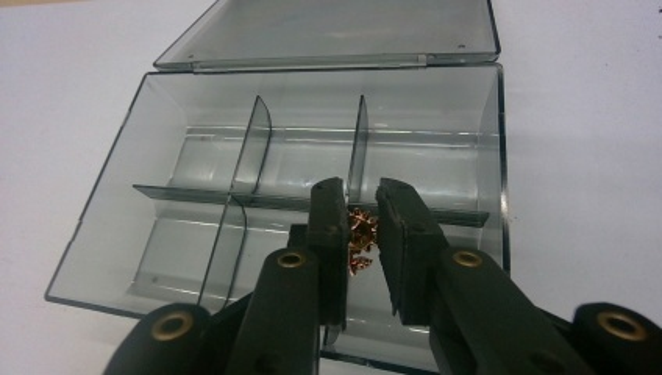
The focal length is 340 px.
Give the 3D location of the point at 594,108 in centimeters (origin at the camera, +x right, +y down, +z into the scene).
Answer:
(13.5, -4.0, 17.2)

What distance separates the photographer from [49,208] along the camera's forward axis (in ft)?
0.73

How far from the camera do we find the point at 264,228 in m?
0.18

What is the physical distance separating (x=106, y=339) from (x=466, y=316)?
0.19m

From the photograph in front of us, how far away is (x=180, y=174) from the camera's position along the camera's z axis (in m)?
0.21

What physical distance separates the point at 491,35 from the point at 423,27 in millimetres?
41

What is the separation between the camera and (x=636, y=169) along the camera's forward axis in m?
0.16

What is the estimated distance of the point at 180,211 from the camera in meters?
0.20

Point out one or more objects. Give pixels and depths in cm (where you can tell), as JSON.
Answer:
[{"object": "clear smoke-grey plastic compartment box", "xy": [156, 235]}, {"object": "thin upright dividers", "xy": [358, 147], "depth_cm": 17.3}]

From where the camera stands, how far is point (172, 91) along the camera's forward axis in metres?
0.20

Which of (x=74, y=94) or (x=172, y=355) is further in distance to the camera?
(x=74, y=94)

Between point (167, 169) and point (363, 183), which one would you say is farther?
point (167, 169)

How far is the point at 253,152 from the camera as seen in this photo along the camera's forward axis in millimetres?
188

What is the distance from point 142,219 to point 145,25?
0.608 ft

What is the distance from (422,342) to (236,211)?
108 mm

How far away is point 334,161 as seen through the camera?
19.0cm

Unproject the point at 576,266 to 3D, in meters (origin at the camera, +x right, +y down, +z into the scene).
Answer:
(0.106, 0.034, 0.145)

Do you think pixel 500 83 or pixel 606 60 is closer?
pixel 500 83
